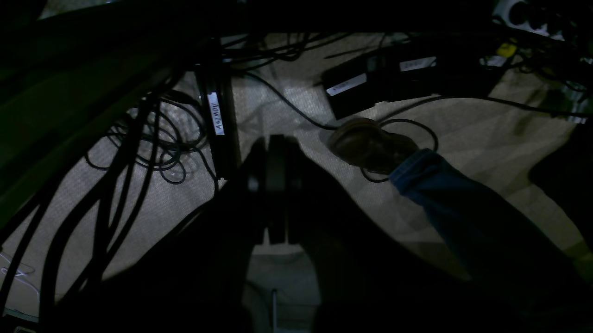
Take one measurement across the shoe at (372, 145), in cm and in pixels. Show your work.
Actual span ~ 9.4 cm
Endpoints: (361, 168), (381, 128)
Apparent span = sqrt((381 - 361)**2 + (168 - 128)**2) = 45 px
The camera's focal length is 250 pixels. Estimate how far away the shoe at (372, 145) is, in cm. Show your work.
Distance from the camera = focal length * actual span / apparent span = 250 * 9.4 / 45 = 52.2 cm
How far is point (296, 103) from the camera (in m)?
0.555
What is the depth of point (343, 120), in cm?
57.6
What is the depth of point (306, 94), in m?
0.545
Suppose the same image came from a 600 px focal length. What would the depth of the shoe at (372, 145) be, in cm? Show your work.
Distance from the camera = focal length * actual span / apparent span = 600 * 9.4 / 45 = 125.3 cm
